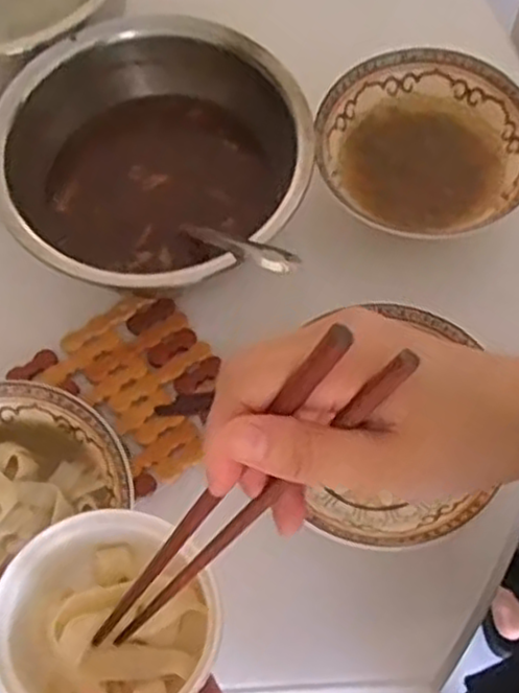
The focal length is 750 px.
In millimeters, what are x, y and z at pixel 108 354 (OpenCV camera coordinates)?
(-120, 10, 607)

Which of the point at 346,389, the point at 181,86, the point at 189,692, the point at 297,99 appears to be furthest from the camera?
the point at 181,86

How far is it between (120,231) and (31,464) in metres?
0.203

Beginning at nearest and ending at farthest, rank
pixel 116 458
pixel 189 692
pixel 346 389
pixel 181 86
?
pixel 346 389
pixel 189 692
pixel 116 458
pixel 181 86

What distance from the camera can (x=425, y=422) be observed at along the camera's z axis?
24.2 centimetres

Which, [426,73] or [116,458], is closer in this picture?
[116,458]

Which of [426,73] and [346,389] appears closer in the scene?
[346,389]

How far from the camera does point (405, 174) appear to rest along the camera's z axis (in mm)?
653

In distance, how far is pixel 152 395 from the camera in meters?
0.583

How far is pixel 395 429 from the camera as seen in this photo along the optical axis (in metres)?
0.242

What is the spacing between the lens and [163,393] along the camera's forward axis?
1.921 feet

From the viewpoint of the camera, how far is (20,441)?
54.2 cm

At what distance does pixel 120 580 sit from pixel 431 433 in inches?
9.33

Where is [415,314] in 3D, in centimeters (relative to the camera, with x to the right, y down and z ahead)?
(11.4, -2.0, 55.7)

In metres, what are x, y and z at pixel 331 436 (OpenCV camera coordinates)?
(0.024, 0.030, 0.244)

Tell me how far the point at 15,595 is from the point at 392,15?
0.705 m

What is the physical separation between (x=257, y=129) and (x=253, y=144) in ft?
0.046

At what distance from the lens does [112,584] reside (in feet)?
1.335

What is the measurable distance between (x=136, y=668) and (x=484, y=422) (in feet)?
0.786

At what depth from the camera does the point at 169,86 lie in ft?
2.144

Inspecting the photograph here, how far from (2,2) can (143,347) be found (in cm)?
36.3

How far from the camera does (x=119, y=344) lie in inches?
23.93

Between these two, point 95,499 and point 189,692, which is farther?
point 95,499
